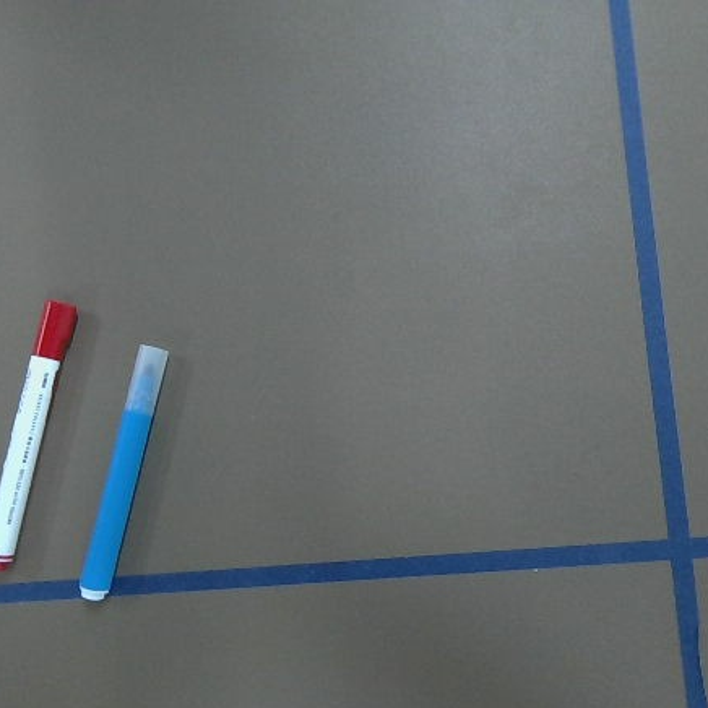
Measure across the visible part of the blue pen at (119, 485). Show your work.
Real span ≈ 13.2 cm
Edges: (92, 599), (154, 348)
Span in pixels = sqrt((154 - 92)^2 + (599 - 348)^2) = 259 px
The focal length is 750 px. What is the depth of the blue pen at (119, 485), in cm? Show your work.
Depth = focal length * real span / span in pixels = 750 * 13.2 / 259 = 38.2 cm
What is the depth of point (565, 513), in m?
0.371
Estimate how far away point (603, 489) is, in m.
0.370
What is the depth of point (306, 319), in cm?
39.4
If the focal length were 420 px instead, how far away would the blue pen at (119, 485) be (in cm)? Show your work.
Depth = focal length * real span / span in pixels = 420 * 13.2 / 259 = 21.4 cm
